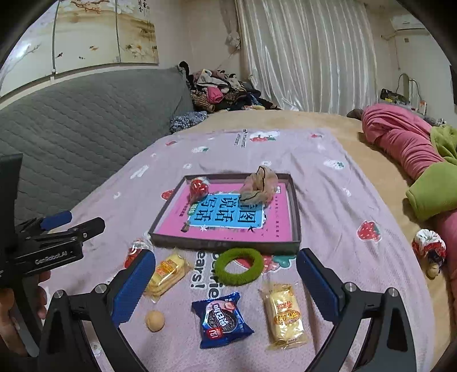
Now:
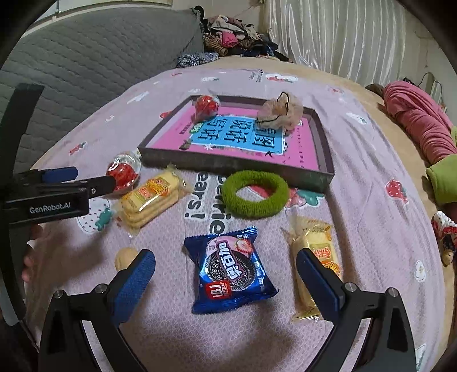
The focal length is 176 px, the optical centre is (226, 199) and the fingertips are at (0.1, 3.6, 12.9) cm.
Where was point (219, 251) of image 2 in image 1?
[213, 310]
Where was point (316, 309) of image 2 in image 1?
[283, 341]
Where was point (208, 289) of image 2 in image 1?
[208, 333]
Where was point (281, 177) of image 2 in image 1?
[258, 251]
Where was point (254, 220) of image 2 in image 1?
[239, 286]
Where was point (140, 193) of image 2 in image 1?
[157, 273]
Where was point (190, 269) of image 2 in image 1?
[197, 322]
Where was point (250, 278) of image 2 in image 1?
[234, 325]
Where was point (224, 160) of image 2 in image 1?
[215, 243]
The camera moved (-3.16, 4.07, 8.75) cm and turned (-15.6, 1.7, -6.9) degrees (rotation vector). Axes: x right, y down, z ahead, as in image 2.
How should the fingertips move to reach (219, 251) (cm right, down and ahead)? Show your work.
In image 1: (213, 310)
Lens distortion: too large to triangulate
Depth ~ 14.6 cm
Right of the camera = (x - centre x) * depth / focal length = (219 - 226) * 14.6 / 176 = -0.6 cm
Down from the camera = (y - centre y) * depth / focal length = (251 - 199) * 14.6 / 176 = 4.3 cm
Offset = (right, down, depth) - fingertips = (-0.6, 4.3, 14.6) - (0.1, 3.6, 12.9) = (-0.7, 0.7, 1.7) cm
Would closing now pinch that exact spot? maybe
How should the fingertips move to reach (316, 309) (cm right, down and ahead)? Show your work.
In image 1: (283, 341)
Lens distortion: too large to triangulate
Depth ~ 11.7 cm
Right of the camera ~ 7.9 cm
Down from the camera ~ 9.6 cm
Offset = (right, down, depth) - fingertips = (7.9, 9.6, 11.7) - (0.1, 3.6, 12.9) = (7.8, 6.0, -1.2) cm
Would closing now pinch that exact spot? no
